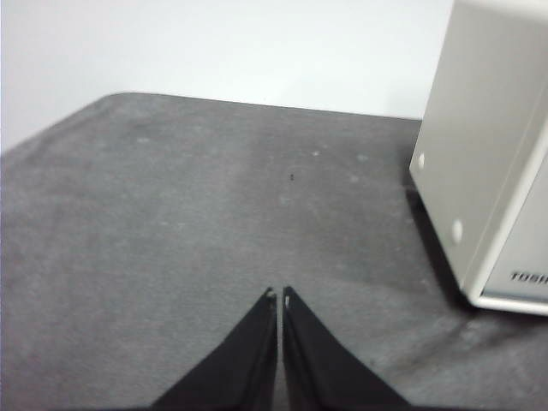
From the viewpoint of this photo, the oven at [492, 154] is 26 centimetres away.
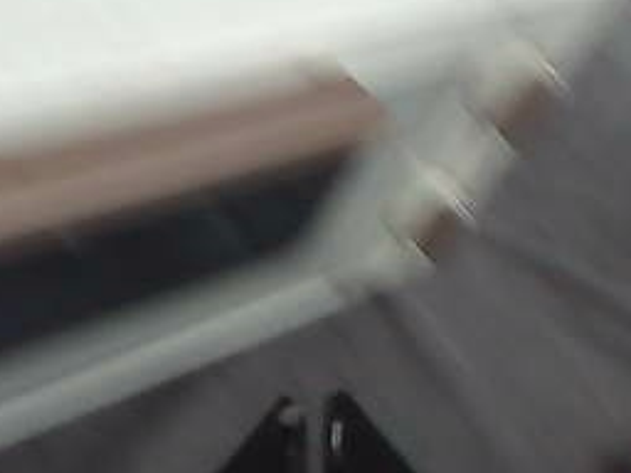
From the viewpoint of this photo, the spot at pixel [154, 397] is 47 centimetres away.
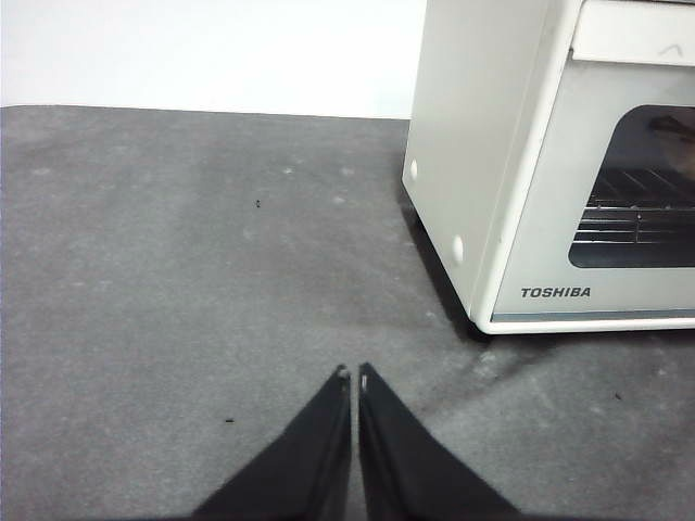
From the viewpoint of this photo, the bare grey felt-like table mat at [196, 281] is 35 centimetres away.
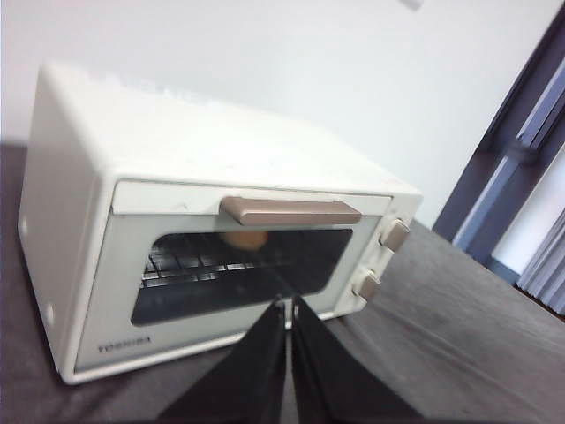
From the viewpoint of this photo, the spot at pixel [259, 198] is 31 centimetres away.
